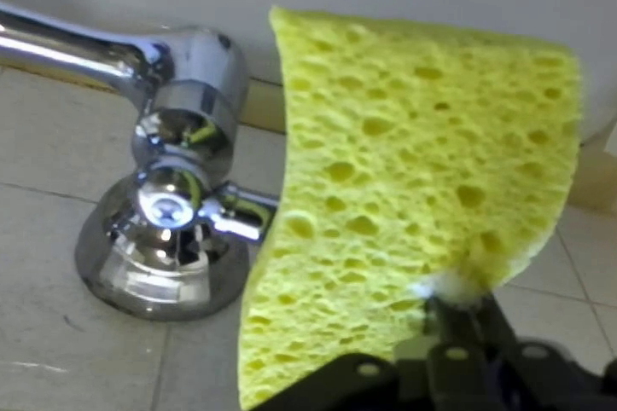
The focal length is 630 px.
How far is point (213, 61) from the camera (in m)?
0.20
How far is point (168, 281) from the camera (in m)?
0.25
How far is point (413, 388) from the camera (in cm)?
12.3
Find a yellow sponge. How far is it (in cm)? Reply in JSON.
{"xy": [434, 108], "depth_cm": 13.2}
